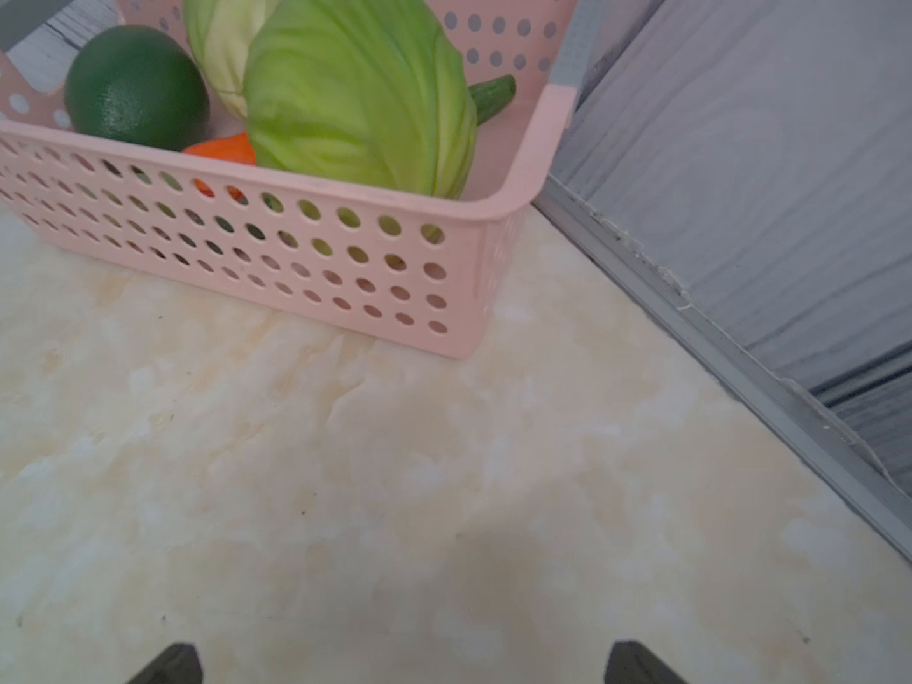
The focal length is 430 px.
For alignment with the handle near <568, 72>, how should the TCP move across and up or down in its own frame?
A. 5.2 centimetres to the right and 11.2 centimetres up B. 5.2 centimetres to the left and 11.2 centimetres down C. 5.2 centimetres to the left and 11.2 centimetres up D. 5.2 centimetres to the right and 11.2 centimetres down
A
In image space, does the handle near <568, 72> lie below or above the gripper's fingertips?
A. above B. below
A
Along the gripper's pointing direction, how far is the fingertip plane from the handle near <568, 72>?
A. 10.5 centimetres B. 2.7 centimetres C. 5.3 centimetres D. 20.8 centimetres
A
